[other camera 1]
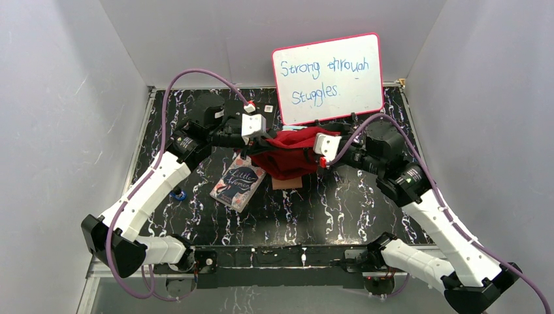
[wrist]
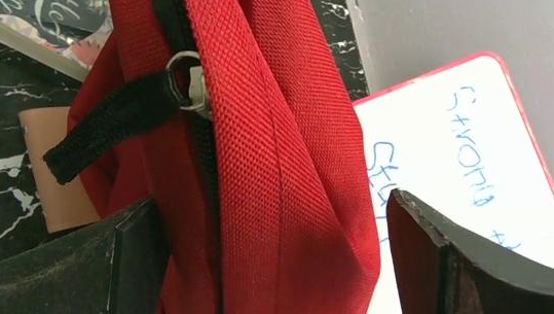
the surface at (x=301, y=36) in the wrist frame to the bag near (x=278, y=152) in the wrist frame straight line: 0.037 m
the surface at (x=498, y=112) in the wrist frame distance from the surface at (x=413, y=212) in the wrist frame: 0.488 m
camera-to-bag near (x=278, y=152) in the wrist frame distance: 0.111 m
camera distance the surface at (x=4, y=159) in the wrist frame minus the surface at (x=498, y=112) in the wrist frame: -0.154 m
